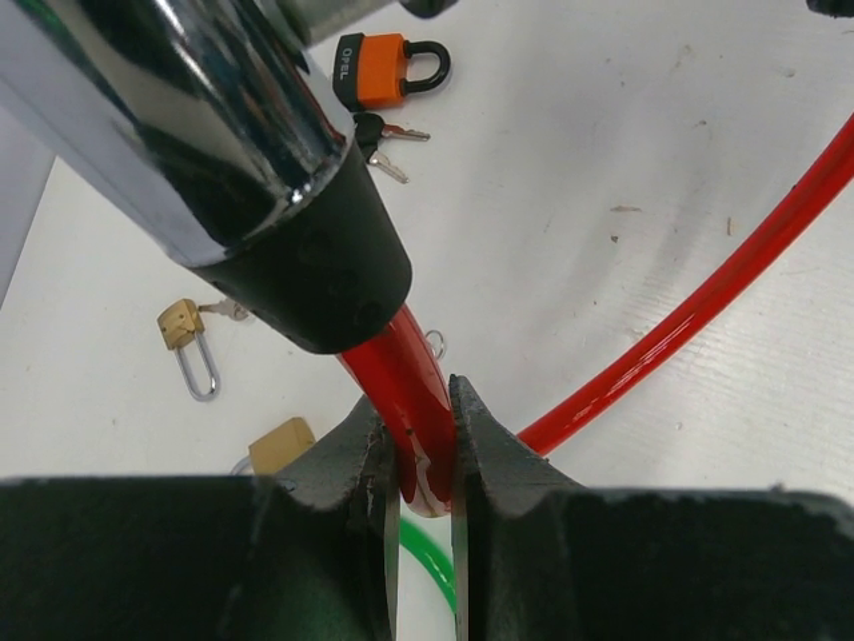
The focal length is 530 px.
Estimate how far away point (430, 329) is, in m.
0.310
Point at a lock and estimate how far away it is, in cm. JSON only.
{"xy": [371, 63], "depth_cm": 31.9}
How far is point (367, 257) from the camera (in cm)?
7.3
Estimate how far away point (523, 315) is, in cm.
29.0
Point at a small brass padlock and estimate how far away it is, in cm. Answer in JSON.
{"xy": [182, 326], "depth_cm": 36.7}
